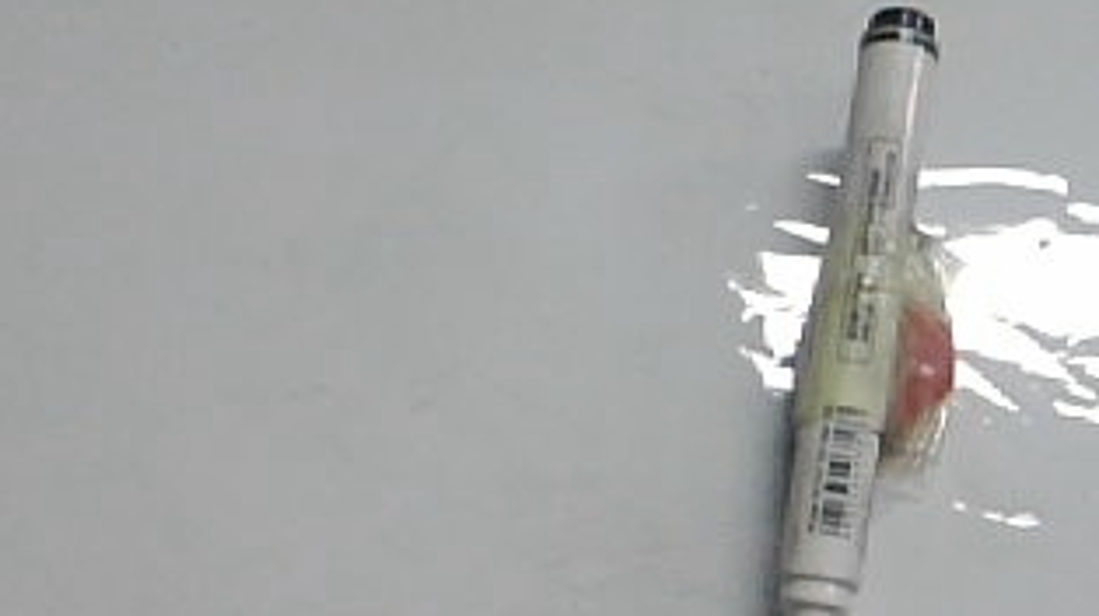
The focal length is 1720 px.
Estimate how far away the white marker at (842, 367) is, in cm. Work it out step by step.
Actual size ≈ 1.7 cm
Edges: (799, 361), (893, 375)
Apparent size = √((893 - 799)² + (375 - 361)²) = 95 px
Distance from the camera = focal length · actual size / apparent size = 1720 · 1.7 / 95 = 30.8 cm
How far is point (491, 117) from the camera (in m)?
0.35
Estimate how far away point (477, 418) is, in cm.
33.0
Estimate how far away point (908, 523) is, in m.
0.32
